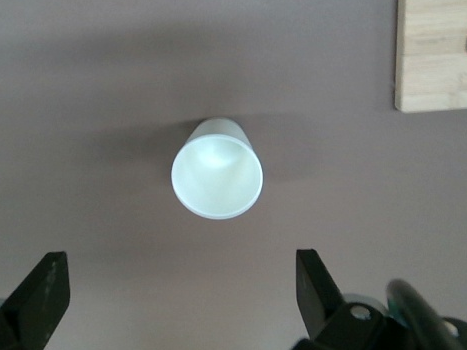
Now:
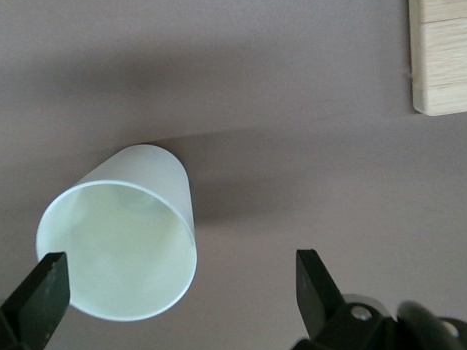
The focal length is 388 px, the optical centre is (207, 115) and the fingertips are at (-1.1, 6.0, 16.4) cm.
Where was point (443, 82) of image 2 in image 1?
[413, 92]
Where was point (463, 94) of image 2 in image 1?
[424, 100]
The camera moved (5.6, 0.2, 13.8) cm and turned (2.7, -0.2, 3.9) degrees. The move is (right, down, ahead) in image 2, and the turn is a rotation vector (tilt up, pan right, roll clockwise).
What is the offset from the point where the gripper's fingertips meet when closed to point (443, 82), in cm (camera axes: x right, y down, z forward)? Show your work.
Same point in image 1: (413, 92)
Lens distortion: small
Corrected for the turn = (413, 92) rotated by (-2.7, 0.2, -3.9) degrees = (413, 96)
Shift in x = 413 - 443 = -30 px
Pixels from centre = 413 - 207 = 206 px
Depth = (focal length * move right - pixels from centre * move ahead) / shift = (388 * 5.6 - 206 * 13.8) / (-30) = (2172.8 - 2842.8) / (-30) = -670 / (-30) = 22.3 cm
Right of the camera = (x - centre x) * depth / focal length = (443 - 207) * 22.3 / 388 = 13.6 cm
Down from the camera = (y - centre y) * depth / focal length = (82 - 115) * 22.3 / 388 = -1.9 cm
From the fingertips = (right, down, depth) - fingertips = (13.6, -1.9, 22.3) - (-1.1, 6.0, 16.4) = (14.7, -7.9, 5.9) cm
Between the fingers? no
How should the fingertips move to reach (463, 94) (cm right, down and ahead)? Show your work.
Same point in image 1: (424, 100)
Lens distortion: small
Corrected for the turn = (424, 100) rotated by (-2.7, 0.2, -3.9) degrees = (425, 103)
Shift in x = 425 - 463 = -38 px
Pixels from centre = 425 - 207 = 218 px
Depth = (focal length * move right - pixels from centre * move ahead) / shift = (388 * 5.6 - 218 * 13.8) / (-38) = (2172.8 - 3008.4) / (-38) = -835.6 / (-38) = 22.0 cm
Right of the camera ~ 14.7 cm
Down from the camera ~ -1.2 cm
From the fingertips = (right, down, depth) - fingertips = (14.7, -1.2, 22.0) - (-1.1, 6.0, 16.4) = (15.8, -7.2, 5.6) cm
Between the fingers? no
